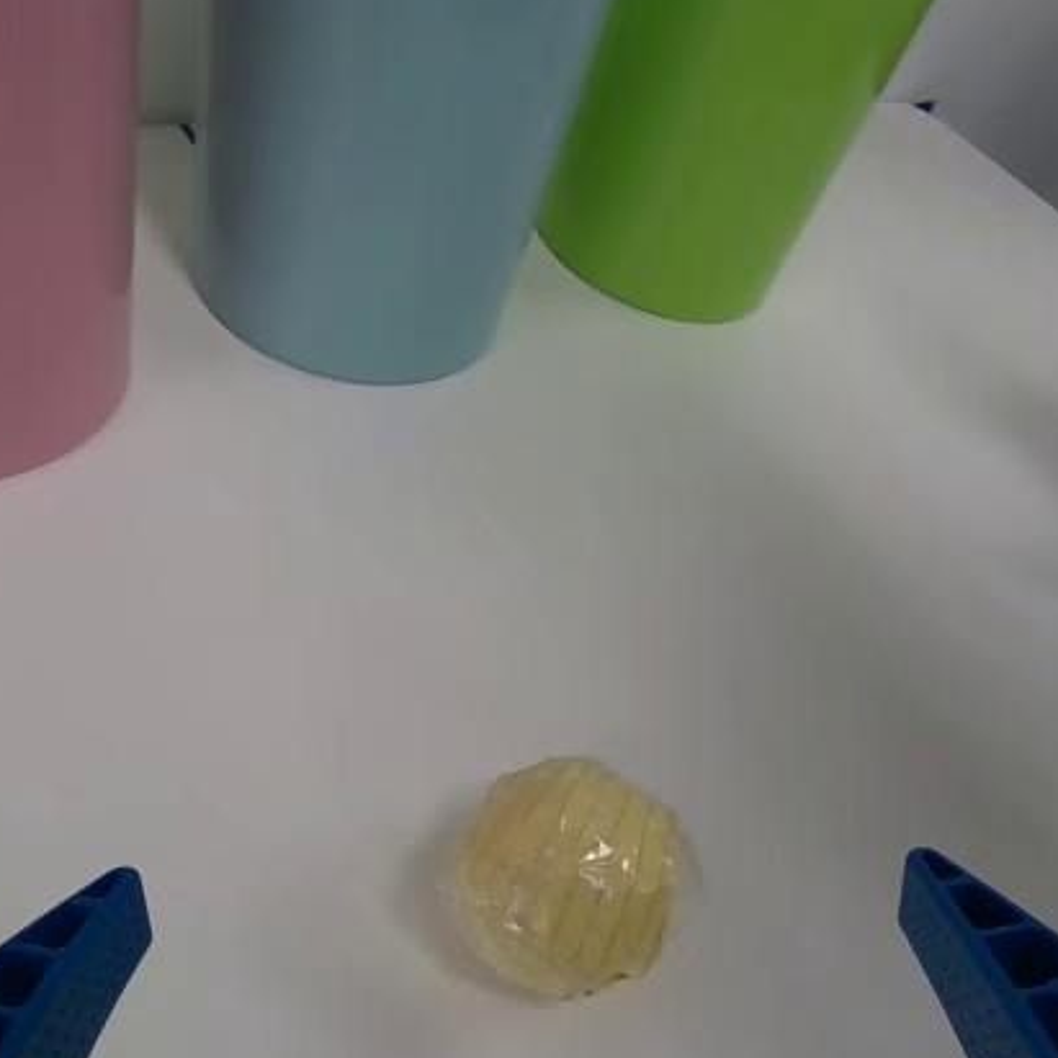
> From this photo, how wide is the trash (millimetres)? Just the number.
66
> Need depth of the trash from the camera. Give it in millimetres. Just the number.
278
